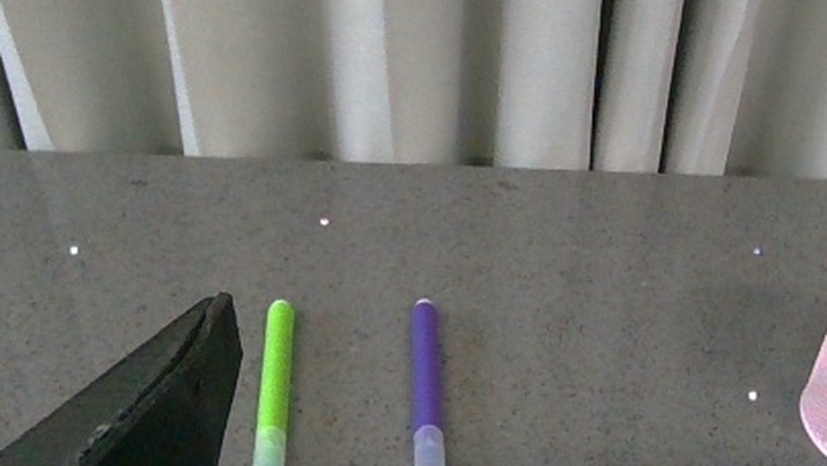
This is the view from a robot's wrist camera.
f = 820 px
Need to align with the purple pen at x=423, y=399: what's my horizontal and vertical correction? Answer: Left by 42 millimetres / down by 263 millimetres
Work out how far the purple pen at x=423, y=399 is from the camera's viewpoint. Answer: 440 millimetres
